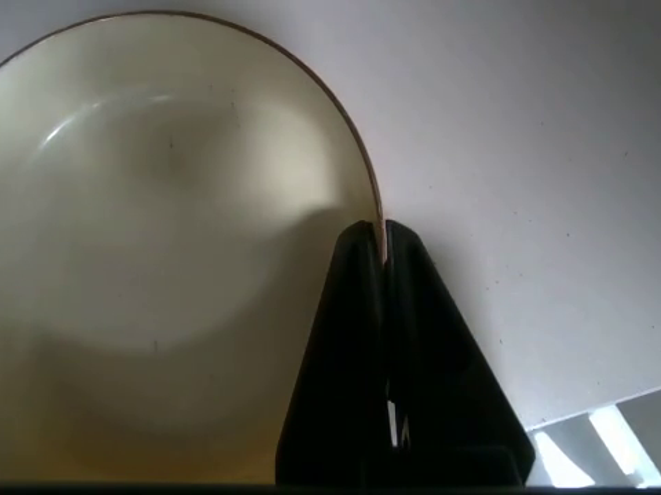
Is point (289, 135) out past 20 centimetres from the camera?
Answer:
No
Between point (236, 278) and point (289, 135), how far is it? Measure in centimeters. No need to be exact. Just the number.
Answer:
5
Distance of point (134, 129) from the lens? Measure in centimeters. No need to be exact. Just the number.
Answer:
17
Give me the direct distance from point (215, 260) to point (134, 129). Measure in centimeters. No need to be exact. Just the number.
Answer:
6
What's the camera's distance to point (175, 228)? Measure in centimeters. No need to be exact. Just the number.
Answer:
17
